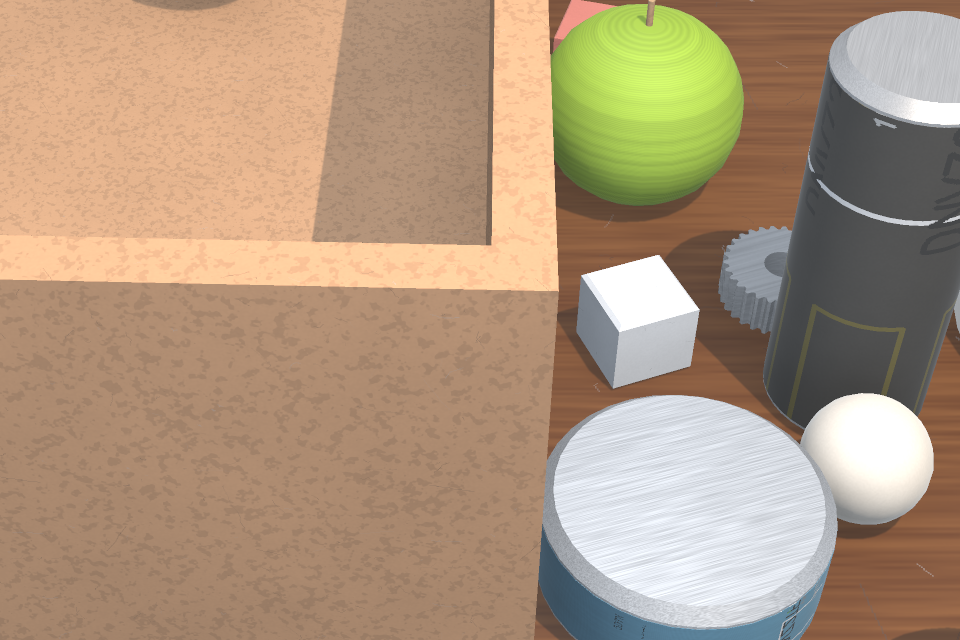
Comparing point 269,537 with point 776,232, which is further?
point 776,232

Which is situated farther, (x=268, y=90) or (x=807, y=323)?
(x=268, y=90)

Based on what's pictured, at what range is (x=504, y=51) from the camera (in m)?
0.346

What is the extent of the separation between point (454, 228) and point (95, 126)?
156mm

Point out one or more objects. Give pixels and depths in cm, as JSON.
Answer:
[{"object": "can", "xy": [874, 222], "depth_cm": 42.3}]

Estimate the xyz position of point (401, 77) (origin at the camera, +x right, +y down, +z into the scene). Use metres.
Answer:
(-0.033, -0.101, 0.629)

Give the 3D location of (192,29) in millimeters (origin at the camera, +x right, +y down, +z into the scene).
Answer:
(-125, -126, 652)

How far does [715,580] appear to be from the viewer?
40.5 centimetres

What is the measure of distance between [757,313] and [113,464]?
0.266 m

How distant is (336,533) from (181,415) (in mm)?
49

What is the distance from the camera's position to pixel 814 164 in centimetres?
43.4

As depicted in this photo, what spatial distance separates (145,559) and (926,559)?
23.9cm

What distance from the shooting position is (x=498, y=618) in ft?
1.187

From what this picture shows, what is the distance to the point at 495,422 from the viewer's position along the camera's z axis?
0.313m

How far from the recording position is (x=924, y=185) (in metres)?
0.410

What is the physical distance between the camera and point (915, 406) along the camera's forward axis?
48.2 centimetres

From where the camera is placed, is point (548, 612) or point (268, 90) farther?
point (268, 90)

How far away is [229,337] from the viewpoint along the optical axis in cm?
29.7
